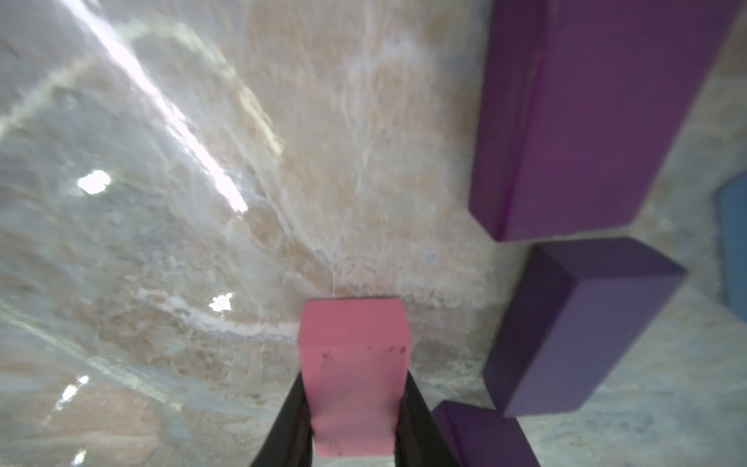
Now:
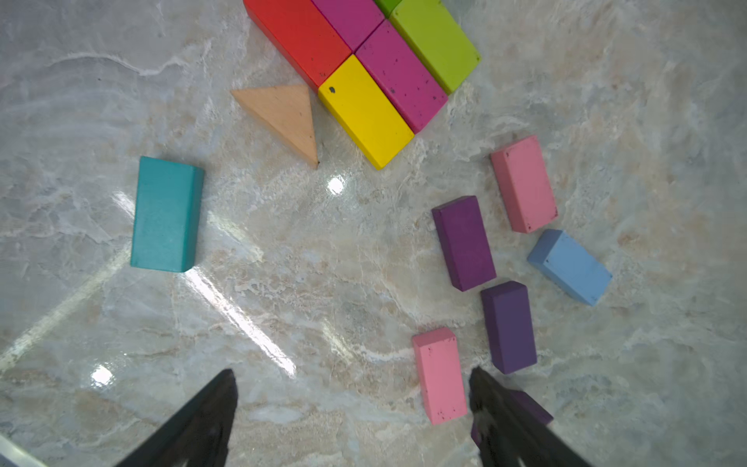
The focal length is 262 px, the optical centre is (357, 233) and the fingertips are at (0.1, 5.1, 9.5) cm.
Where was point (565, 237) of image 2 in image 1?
out of view
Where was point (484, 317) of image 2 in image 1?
[510, 301]
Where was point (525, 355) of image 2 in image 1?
[569, 390]
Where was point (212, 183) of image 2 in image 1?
out of view
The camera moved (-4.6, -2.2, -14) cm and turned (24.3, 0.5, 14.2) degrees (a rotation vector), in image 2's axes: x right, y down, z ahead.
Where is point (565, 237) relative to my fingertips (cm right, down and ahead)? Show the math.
In image 1: out of view, so can't triangulate
Estimated depth ≈ 20.0 cm
Right of the camera = (x - centre x) * depth / focal length = (565 - 357) * 20.0 / 262 = 15.9 cm
Down from the camera = (y - centre y) * depth / focal length = (237 - 233) * 20.0 / 262 = 0.3 cm
From the fingertips = (right, down, depth) - fingertips = (15.9, 0.3, 20.0) - (0.1, 5.1, 9.5) = (15.8, -4.8, 10.5) cm
Would closing now pinch that exact spot? no
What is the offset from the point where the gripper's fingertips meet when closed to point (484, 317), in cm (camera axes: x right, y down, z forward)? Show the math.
In image 1: (510, 301)
Lens distortion: small
Corrected for the turn = (510, 301) rotated by (-24.3, -0.5, -14.2) degrees = (566, 388)
Shift in x = 566 - 484 = 82 px
Pixels from centre = 566 - 357 = 209 px
Depth = (focal length * move right - pixels from centre * move ahead) / shift = (262 * (-4.6) - 209 * (-14)) / 82 = (-1205.2 - (-2926)) / 82 = 1720.8 / 82 = 21.0 cm
Right of the camera ≈ 10.3 cm
Down from the camera ≈ 6.3 cm
From the fingertips = (right, down, depth) - fingertips = (10.3, 6.3, 21.0) - (0.1, 5.1, 9.5) = (10.2, 1.2, 11.5) cm
Would closing now pinch that exact spot? no
